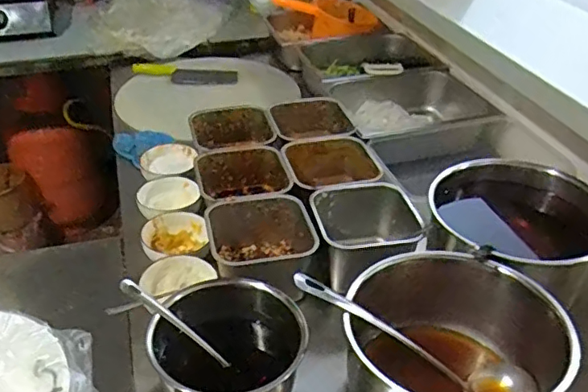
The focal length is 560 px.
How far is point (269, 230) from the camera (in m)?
0.840
